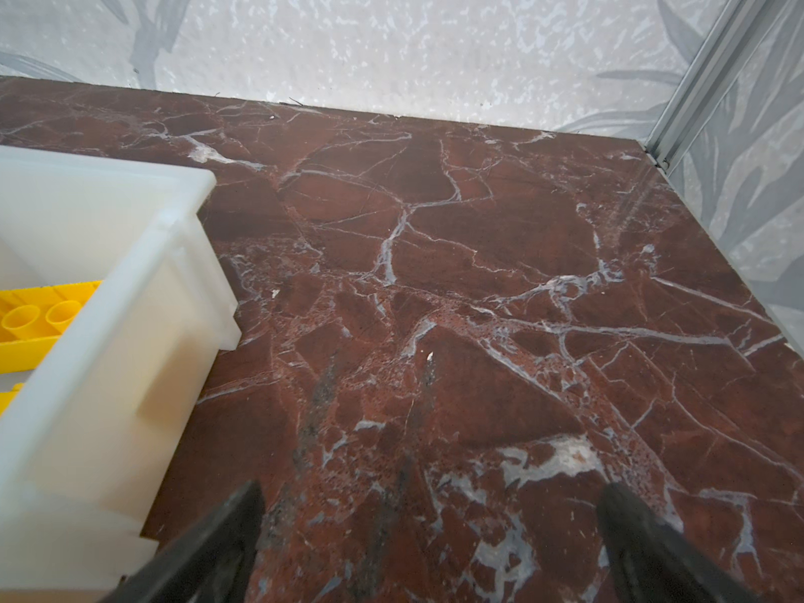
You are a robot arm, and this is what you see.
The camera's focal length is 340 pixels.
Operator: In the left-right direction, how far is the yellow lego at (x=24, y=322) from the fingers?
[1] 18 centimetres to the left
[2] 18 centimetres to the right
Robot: 1
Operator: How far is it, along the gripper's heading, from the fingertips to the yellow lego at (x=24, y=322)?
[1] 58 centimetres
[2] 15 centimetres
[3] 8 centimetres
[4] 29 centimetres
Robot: 3
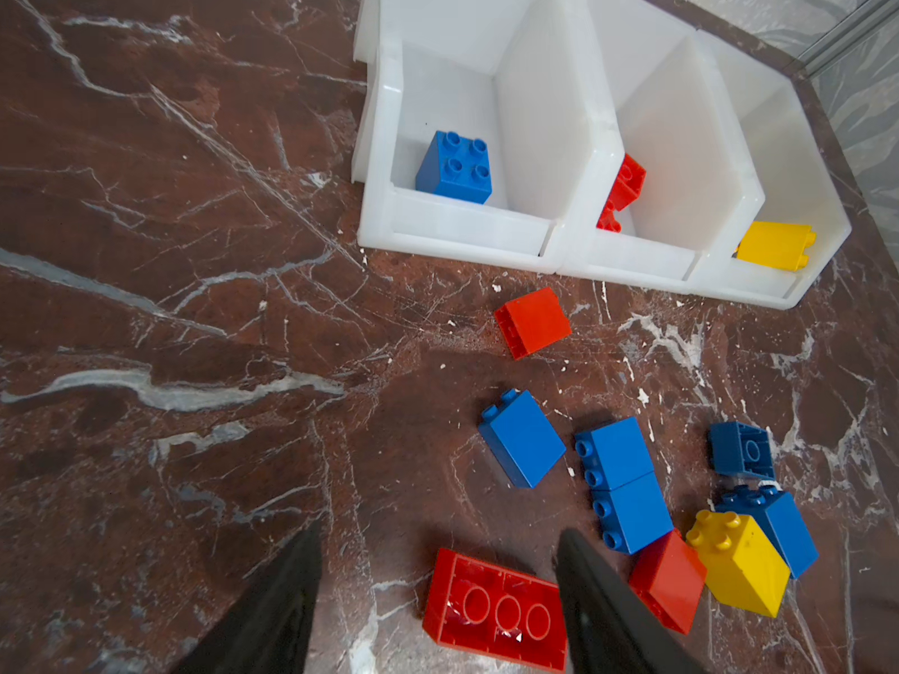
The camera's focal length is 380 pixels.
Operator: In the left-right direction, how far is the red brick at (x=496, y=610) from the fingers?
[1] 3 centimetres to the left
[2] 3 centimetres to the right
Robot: 2
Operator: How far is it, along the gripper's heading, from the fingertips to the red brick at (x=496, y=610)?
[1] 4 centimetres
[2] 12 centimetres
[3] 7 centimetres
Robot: 1
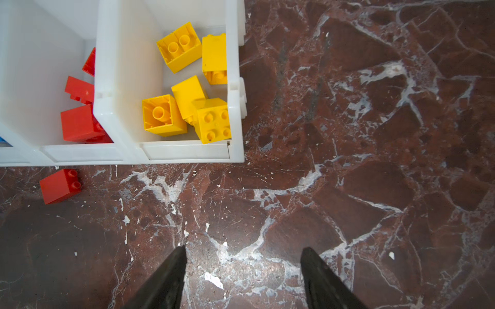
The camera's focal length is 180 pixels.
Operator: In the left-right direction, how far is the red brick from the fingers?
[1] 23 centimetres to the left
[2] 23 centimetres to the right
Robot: 1
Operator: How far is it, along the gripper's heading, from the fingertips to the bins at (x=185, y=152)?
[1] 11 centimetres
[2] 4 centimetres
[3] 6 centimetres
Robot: 1
